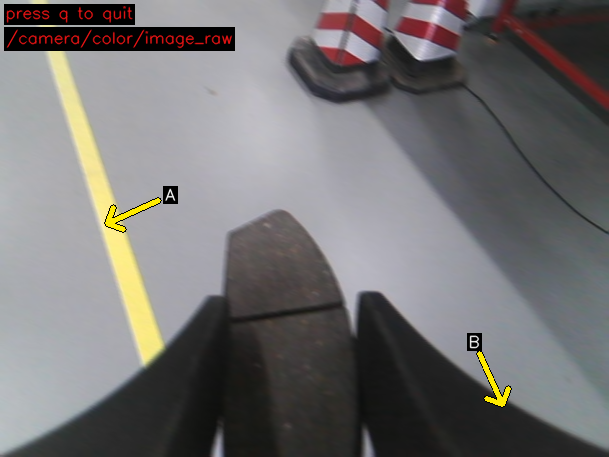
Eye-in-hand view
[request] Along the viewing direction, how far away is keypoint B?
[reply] 0.08 meters
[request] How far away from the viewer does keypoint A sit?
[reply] 1.32 meters
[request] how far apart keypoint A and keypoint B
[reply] 1.36 meters
